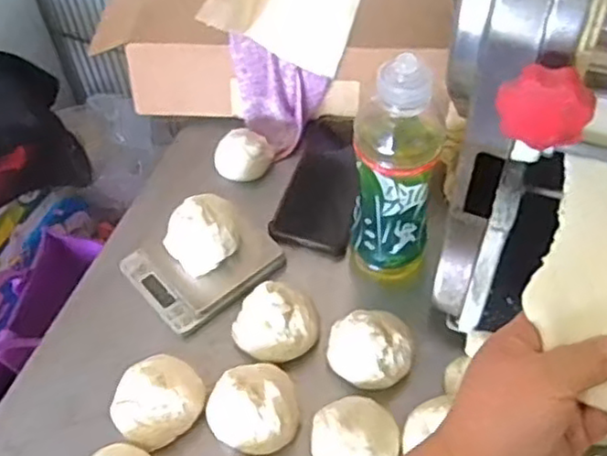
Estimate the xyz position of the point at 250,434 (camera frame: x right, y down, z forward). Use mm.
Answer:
(-42, 160, 531)

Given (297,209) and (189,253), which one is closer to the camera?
(189,253)

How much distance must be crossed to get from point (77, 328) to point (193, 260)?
0.409 ft

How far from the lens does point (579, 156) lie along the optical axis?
39.9cm

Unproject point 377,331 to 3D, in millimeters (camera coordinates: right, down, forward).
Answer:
(60, 85, 561)

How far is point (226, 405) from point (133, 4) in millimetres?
469

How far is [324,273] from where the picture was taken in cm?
66.0

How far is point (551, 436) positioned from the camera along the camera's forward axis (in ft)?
1.076

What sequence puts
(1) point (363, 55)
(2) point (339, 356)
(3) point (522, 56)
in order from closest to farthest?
(3) point (522, 56) < (2) point (339, 356) < (1) point (363, 55)

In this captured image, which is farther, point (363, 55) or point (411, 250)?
point (363, 55)

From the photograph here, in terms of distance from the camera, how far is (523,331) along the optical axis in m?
0.359

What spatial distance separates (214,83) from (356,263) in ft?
0.863

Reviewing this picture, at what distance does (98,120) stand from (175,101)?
1.237 ft

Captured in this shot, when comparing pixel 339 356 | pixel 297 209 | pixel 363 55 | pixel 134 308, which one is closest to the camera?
pixel 339 356

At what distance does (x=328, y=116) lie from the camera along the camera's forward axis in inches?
29.95

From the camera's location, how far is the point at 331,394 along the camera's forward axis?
591 millimetres

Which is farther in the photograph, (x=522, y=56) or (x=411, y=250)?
(x=411, y=250)

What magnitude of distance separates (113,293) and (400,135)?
31.1 centimetres

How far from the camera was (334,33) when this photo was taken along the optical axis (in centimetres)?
49.3

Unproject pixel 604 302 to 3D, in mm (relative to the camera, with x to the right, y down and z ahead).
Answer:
(160, 40, 362)

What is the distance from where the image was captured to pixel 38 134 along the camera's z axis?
93.7cm

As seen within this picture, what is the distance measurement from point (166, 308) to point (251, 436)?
6.02 inches

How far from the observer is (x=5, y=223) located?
93.9 cm
